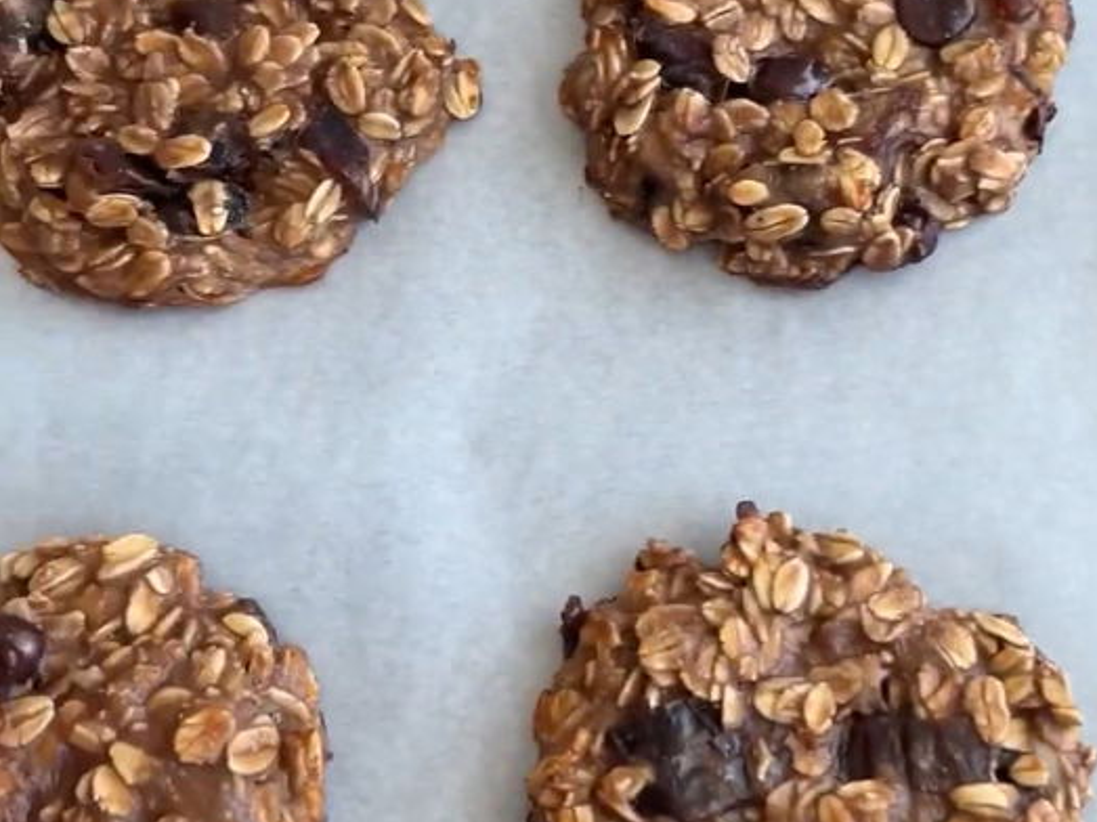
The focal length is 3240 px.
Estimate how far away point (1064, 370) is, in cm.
43.8
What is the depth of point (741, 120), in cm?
43.1
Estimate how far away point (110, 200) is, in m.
0.429
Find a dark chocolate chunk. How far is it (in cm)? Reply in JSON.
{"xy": [913, 751], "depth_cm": 40.7}
